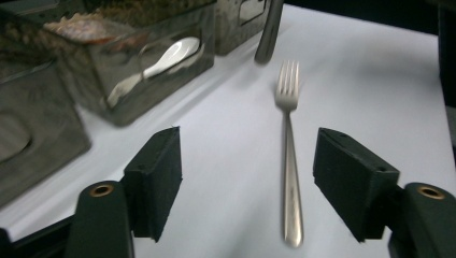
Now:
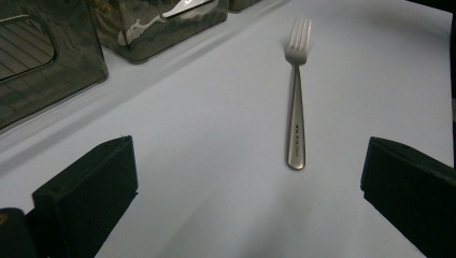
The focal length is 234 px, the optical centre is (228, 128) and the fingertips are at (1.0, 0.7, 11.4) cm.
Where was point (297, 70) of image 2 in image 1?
[289, 118]
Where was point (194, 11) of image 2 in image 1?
[178, 65]
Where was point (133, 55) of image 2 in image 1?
[117, 118]
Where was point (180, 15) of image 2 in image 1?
[164, 72]
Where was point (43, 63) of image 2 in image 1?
[16, 154]
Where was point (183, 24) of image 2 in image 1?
[168, 78]
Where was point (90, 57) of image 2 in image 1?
[72, 128]
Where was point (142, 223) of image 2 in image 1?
out of view
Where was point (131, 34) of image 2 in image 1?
[113, 98]
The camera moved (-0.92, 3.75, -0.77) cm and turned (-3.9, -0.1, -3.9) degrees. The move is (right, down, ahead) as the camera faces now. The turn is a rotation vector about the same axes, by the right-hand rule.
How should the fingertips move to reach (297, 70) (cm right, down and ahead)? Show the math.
Match in image 1: (289, 118)
Lens distortion: small
Without the rotation = (289, 118) rotated by (3.9, 0.1, 3.9) degrees = (291, 106)
Parallax in y = 106 - 70 = 36 px
Pixels from centre = 106 - 128 = -22 px
Depth = (focal length * move down - pixels from centre * move ahead) / parallax = (234 * 3.75 - (-22) * (-0.77)) / 36 = (877.5 - 16.94) / 36 = 860.56 / 36 = 23.9 cm
Right of the camera ~ 7.2 cm
Down from the camera ~ -6.0 cm
Offset = (right, down, depth) - fingertips = (7.2, -6.0, 23.9) - (1.0, 0.7, 11.4) = (6.2, -6.7, 12.5) cm
Would the fingertips close on that exact spot? no
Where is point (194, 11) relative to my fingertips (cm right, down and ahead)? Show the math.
Match in image 1: (178, 65)
Lens distortion: small
Without the rotation = (178, 65) rotated by (3.9, 0.1, 3.9) degrees = (182, 44)
Parallax in y = 44 - 11 = 33 px
Pixels from centre = 44 - 128 = -84 px
Depth = (focal length * move down - pixels from centre * move ahead) / parallax = (234 * 3.75 - (-84) * (-0.77)) / 33 = (877.5 - 64.68) / 33 = 812.82 / 33 = 24.6 cm
Right of the camera ~ -3.6 cm
Down from the camera ~ -12.5 cm
Offset = (right, down, depth) - fingertips = (-3.6, -12.5, 24.6) - (1.0, 0.7, 11.4) = (-4.6, -13.2, 13.2) cm
Would the fingertips close on that exact spot? no
